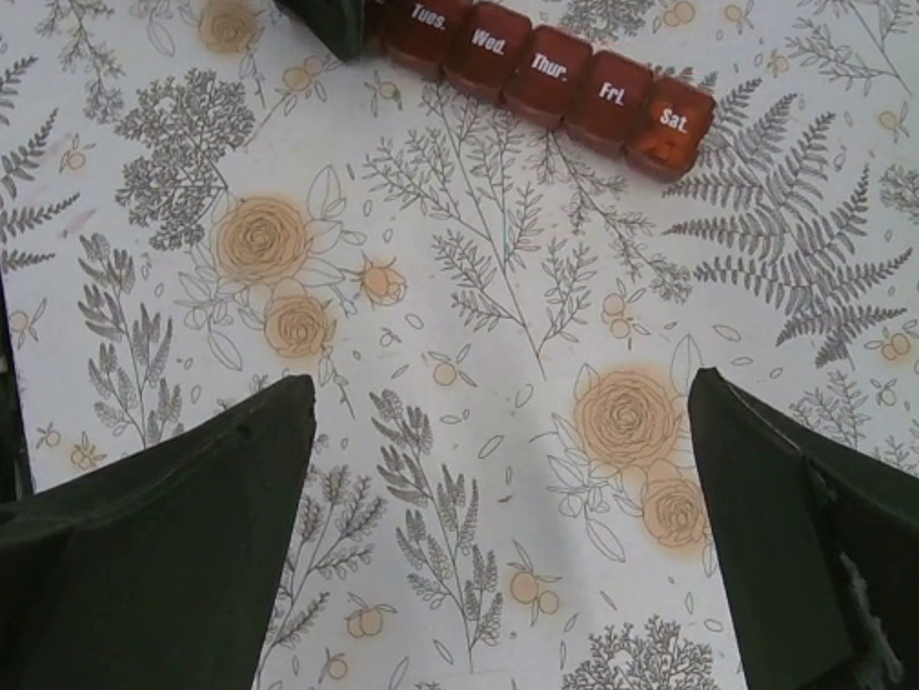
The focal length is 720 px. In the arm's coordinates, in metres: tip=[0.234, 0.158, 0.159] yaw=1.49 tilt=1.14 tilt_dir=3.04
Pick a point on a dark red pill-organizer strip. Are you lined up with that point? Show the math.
Dark red pill-organizer strip: at (626, 111)
Spot straight below the gripper: (486, 444)
Error right in the picture ~ 0.056 m
Error up in the picture ~ 0.136 m
Picture right, in the arm's axes = (cos(yaw), sin(yaw)) = (cos(1.49), sin(1.49)) = (0.081, 0.997)
Picture up, in the arm's axes = (-sin(yaw), cos(yaw)) = (-0.997, 0.081)
Move = error right * picture right + error up * picture up = 0.056 * (0.081, 0.997) + 0.136 * (-0.997, 0.081) = (-0.131, 0.067) m
Goal = tip + move = (0.234, 0.158) + (-0.131, 0.067) = (0.103, 0.225) m
Distance to move = sqrt((-0.131)**2 + 0.067**2) = 0.147 m
Lined up (within 0.02 m)? 0.147 >= 0.02, so no
